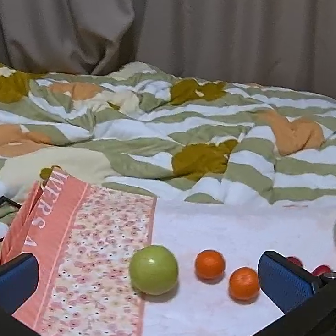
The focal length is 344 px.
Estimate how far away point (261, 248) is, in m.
0.426
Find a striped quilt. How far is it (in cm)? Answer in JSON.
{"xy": [147, 142], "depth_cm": 95.0}
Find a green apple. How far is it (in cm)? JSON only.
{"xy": [153, 269], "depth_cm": 35.3}
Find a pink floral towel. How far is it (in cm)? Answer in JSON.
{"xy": [97, 247], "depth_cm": 43.0}
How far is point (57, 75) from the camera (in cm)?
137.3
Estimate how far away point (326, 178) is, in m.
0.863
